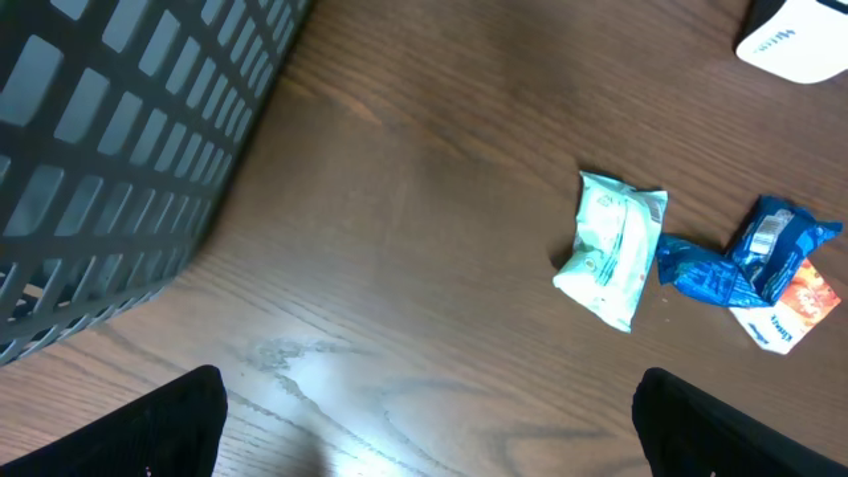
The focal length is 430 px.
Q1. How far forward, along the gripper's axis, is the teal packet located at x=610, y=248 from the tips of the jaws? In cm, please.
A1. Close to 23.8 centimeters.

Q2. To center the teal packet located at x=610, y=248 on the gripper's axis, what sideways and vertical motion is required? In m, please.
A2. You'd move 0.149 meters right and 0.087 meters down.

